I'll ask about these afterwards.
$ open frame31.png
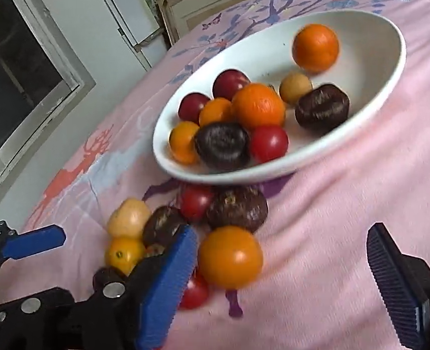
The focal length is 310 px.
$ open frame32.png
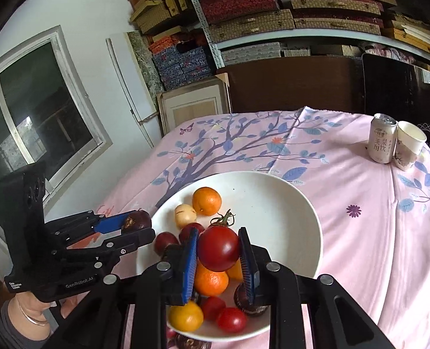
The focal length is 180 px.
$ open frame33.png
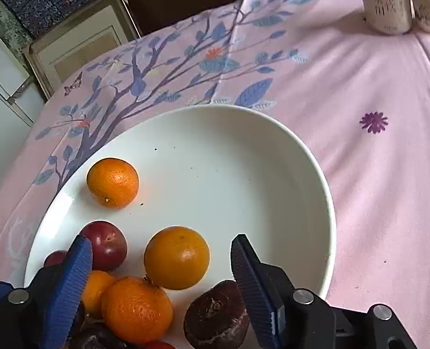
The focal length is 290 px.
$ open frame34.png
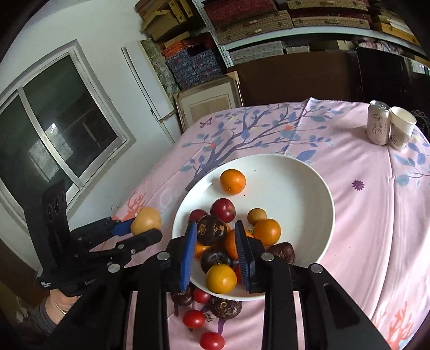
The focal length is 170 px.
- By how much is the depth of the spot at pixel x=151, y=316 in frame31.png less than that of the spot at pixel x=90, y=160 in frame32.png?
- 1013 millimeters
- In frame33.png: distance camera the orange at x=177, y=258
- 147 millimeters
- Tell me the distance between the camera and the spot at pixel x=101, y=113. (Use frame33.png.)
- 417 millimeters
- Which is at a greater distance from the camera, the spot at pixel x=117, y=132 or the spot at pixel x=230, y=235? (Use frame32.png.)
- The spot at pixel x=117, y=132
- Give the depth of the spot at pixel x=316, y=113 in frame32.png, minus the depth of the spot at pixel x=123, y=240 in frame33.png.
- 252 millimeters
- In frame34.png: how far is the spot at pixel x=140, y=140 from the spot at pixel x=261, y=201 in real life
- 1309 millimeters
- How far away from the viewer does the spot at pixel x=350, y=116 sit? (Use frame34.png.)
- 330 millimeters
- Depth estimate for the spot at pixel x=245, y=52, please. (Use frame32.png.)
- 971 millimeters
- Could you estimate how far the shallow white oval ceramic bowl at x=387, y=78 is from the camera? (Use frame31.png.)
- 187 millimeters
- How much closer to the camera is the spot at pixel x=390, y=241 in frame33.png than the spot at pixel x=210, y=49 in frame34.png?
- 853 millimeters
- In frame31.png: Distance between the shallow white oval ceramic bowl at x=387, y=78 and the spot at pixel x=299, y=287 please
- 154 millimeters
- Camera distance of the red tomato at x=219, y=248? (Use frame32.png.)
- 102 millimeters
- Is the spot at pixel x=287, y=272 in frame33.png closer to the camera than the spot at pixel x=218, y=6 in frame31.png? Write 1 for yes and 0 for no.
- 1
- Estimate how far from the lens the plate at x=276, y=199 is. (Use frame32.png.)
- 259 millimeters
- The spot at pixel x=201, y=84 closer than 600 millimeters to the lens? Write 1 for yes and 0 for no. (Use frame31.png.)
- 1
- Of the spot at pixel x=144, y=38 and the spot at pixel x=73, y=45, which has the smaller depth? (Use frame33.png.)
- The spot at pixel x=144, y=38
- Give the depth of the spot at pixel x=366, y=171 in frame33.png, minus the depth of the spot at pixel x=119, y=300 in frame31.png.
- 115 millimeters
